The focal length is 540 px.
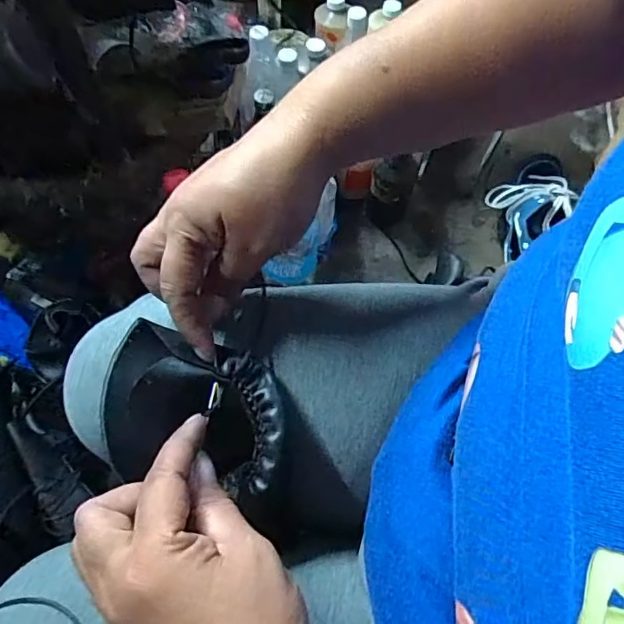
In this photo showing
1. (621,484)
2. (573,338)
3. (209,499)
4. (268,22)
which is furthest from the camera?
(268,22)

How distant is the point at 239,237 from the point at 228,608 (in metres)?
0.163

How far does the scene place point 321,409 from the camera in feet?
1.014

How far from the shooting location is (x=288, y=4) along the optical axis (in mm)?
1086

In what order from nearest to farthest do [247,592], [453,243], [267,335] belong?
[247,592] → [267,335] → [453,243]

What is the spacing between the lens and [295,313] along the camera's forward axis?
13.13 inches

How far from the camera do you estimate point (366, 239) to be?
2.907ft

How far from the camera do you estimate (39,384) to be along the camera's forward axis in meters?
0.680

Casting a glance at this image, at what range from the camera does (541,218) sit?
0.791 metres

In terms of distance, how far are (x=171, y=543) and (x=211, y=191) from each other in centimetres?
15.9

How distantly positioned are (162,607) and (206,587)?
0.017m

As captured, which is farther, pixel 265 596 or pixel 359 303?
pixel 359 303

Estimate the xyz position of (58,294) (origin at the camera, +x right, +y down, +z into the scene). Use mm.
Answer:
(-371, -26, 783)

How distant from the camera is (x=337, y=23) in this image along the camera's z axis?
91.5cm

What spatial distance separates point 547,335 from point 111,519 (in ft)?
0.644

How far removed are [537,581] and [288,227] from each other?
0.187m

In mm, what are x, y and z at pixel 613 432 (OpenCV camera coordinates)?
(78, 31, 138)

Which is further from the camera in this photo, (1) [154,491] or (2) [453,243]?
(2) [453,243]

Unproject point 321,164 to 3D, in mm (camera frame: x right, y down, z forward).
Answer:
(5, -74, 269)

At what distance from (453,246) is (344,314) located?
60.5cm

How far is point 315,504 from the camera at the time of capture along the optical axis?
13.37 inches

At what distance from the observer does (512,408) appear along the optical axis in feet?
0.631

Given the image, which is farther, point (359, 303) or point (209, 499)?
point (359, 303)
